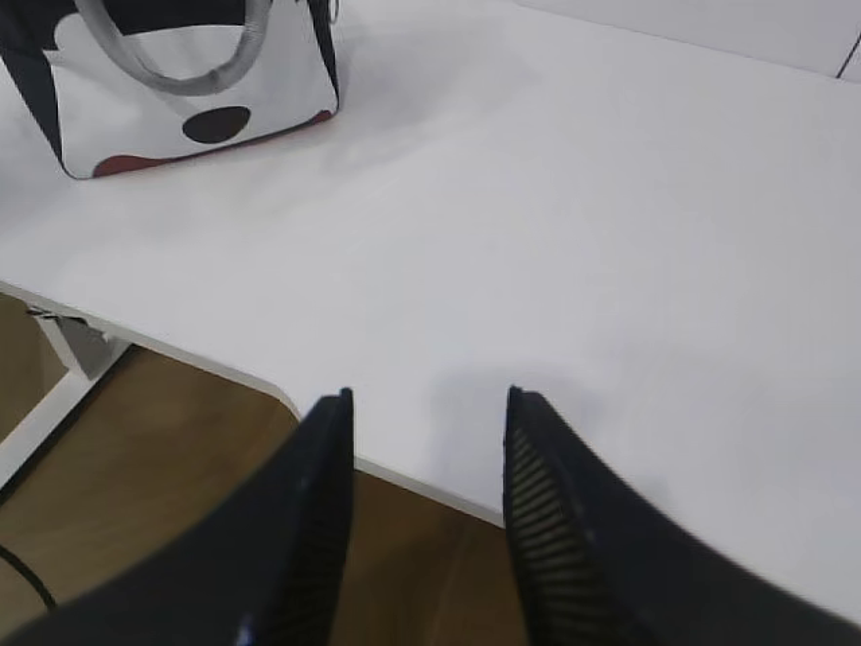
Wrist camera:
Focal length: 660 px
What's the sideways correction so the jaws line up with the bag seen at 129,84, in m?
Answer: The side offset from the fingertips to the bag seen at 129,84 works out to 0.196 m to the left.
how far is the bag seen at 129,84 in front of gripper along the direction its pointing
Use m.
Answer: Projected onto the approach axis, the distance from the fingertips to the bag seen at 129,84 comes to 0.381 m.
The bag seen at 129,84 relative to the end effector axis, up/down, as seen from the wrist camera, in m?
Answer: The gripper's vertical error to the bag seen at 129,84, expressed in its own frame, is 0.018 m up.
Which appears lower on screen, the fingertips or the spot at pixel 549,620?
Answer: The spot at pixel 549,620 is lower in the image.
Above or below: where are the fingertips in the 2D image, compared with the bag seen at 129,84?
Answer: In the 2D image, the fingertips are below the bag seen at 129,84.
